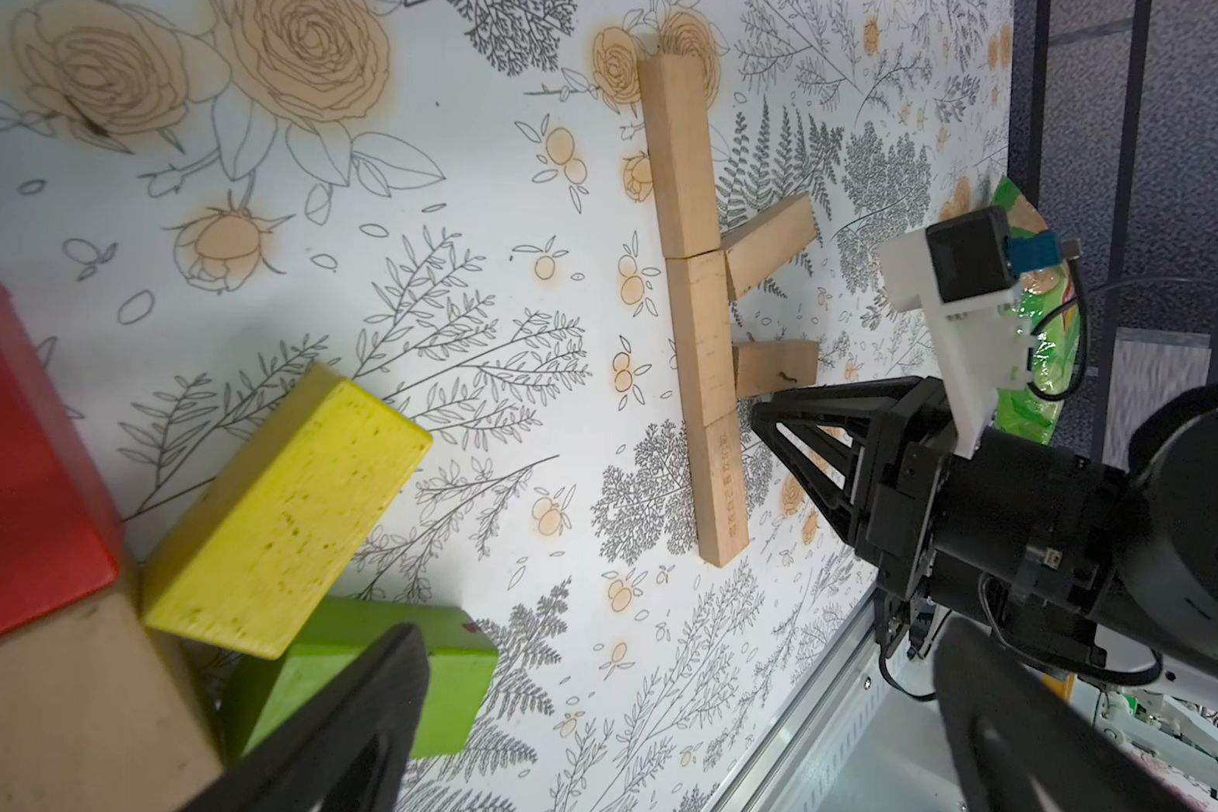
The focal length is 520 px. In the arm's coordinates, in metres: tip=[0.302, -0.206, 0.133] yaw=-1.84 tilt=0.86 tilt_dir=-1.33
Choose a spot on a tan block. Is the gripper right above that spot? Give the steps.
Tan block: at (55, 701)
Spot straight below the gripper: (429, 488)
Offset right in the image: about -0.080 m
Offset up in the image: about -0.013 m
Image right, in the arm's axes = (cos(yaw), sin(yaw)) = (cos(-1.84), sin(-1.84)) = (-0.266, -0.964)
Image up, in the arm's axes = (-sin(yaw), cos(yaw)) = (0.964, -0.266)
Move = offset right * image right + offset up * image up = -0.080 * (-0.266, -0.964) + (-0.013) * (0.964, -0.266) = (0.009, 0.081) m
Target = tip + move = (0.302, -0.206) + (0.009, 0.081) = (0.311, -0.125) m
Length of the move = sqrt(0.009^2 + 0.081^2) = 0.081 m
Lined up (within 0.02 m)? 0.081 >= 0.02, so no
